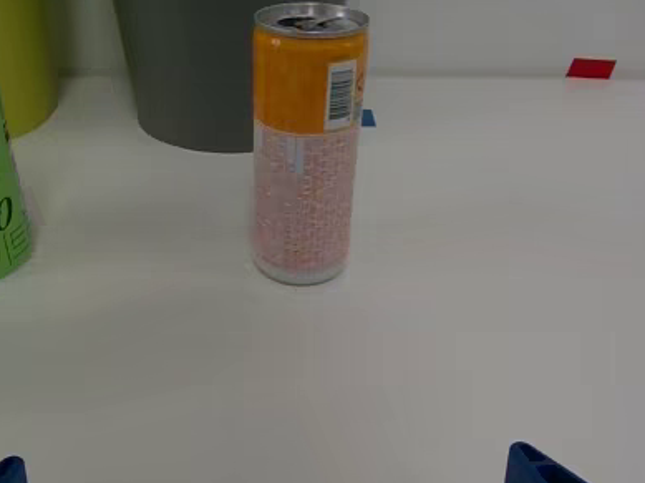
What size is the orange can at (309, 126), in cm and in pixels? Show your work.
True size ≈ 13.9 cm
Opposite edges: (308, 284), (310, 4)
Apparent size = √((310 - 308)² + (284 - 4)²) = 280 px
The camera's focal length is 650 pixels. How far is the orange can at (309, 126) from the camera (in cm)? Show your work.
Distance = focal length × true size / apparent size = 650 × 13.9 / 280 = 32.3 cm
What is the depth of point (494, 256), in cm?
37.7
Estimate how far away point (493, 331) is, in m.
0.323
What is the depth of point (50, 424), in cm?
27.0
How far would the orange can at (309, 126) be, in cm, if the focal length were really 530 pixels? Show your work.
Distance = focal length × true size / apparent size = 530 × 13.9 / 280 = 26.3 cm
